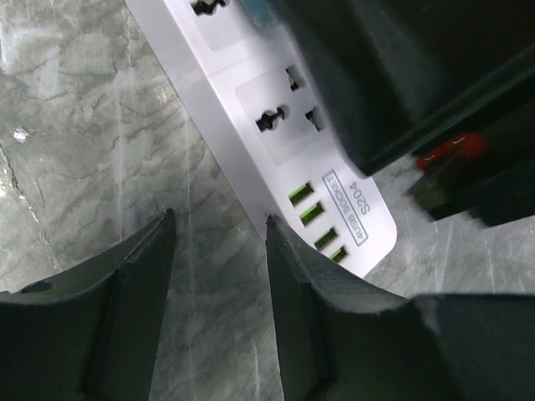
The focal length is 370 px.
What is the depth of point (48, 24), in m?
0.14
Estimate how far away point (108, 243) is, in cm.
14.3
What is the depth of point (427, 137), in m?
0.08
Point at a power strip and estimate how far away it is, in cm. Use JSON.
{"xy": [240, 78], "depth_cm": 14.0}
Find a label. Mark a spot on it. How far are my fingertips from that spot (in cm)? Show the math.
Where the fingertips would meet: pixel (219, 222), depth ≈ 14.9 cm
Label: pixel (340, 197), depth ≈ 15.3 cm
Ahead = object depth - fingertip depth = 15.3 - 14.9 = 0.4 cm
Right of the fingertips ≈ 5.0 cm
Down from the fingertips ≈ -1.0 cm
Straight-line distance = sqrt(ahead^2 + right^2 + down^2) = sqrt(0.4^2 + 5.0^2 + (-1.0)^2) = 5.1 cm
